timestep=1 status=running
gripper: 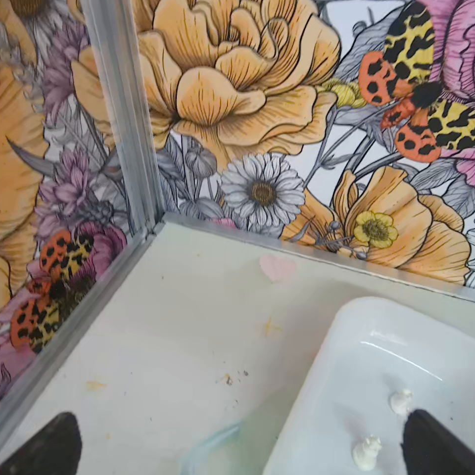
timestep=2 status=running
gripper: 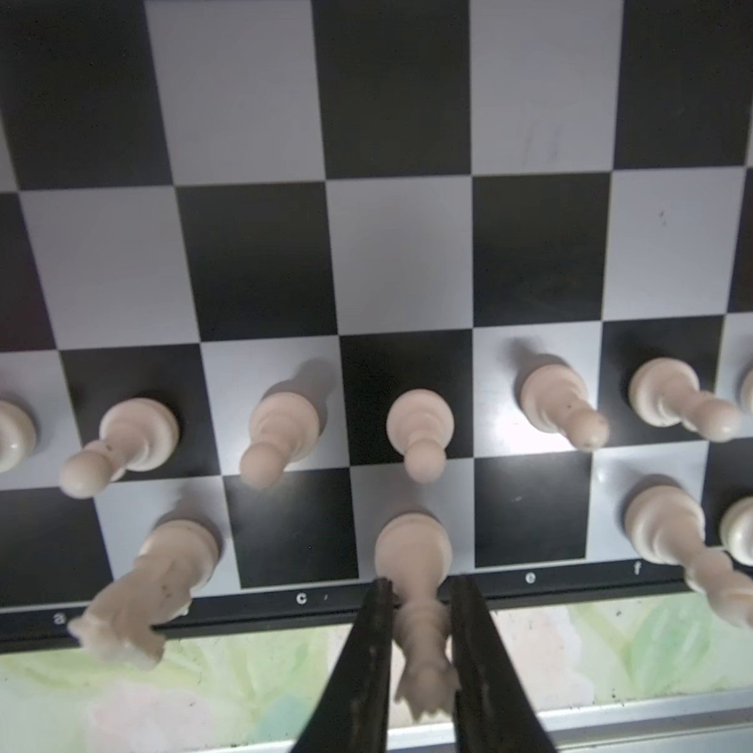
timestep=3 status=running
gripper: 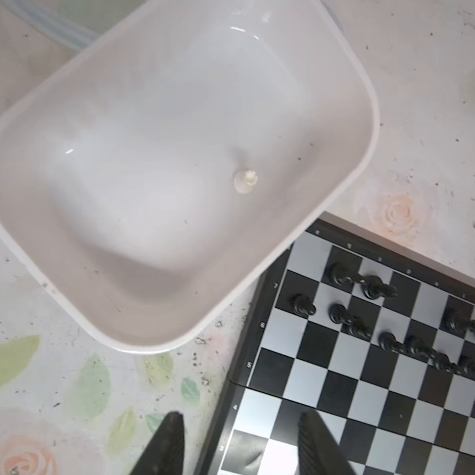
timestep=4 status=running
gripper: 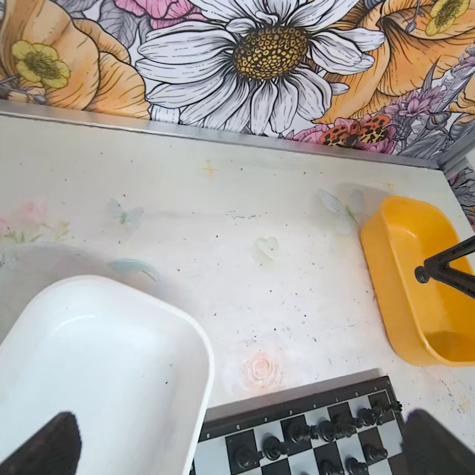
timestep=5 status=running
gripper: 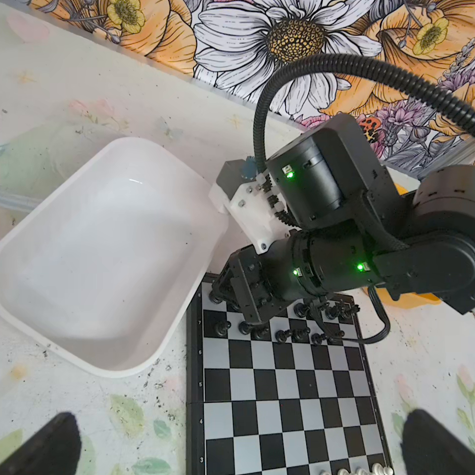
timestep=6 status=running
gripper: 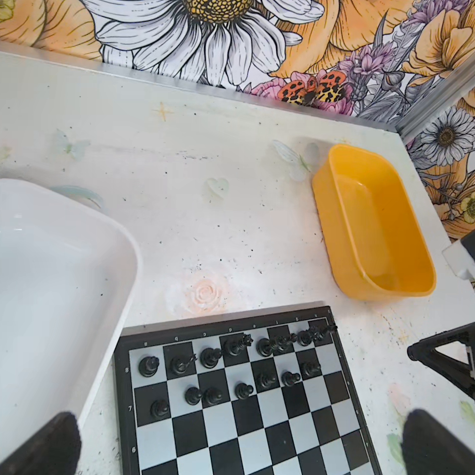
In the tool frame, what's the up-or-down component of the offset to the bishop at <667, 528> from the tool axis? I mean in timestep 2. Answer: Approximately 0.5 centimeters up.
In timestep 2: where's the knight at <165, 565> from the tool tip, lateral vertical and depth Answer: The fingertips need to go 5.8 centimeters left, 0.5 centimeters up and 0.6 centimeters forward.
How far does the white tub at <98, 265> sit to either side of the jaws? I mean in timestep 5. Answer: Close to 15.8 centimeters left.
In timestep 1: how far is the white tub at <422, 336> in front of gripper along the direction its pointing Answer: 21.7 centimeters along the approach axis.
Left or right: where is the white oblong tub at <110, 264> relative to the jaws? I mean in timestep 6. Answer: From what I can see, left.
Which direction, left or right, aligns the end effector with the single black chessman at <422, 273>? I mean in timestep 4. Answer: For the single black chessman at <422, 273>, it's right.
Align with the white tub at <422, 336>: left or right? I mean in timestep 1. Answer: Right.
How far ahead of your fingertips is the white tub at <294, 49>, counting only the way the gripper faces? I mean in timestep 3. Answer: 23.3 centimeters in the pointing direction.
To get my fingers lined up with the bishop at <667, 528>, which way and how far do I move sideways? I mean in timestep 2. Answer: About 6.2 centimeters right.
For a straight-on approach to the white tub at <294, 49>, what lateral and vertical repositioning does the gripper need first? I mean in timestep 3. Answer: About 4.3 centimeters right and 9.7 centimeters up.
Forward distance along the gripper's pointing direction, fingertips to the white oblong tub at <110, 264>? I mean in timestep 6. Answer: 24.9 centimeters forward.
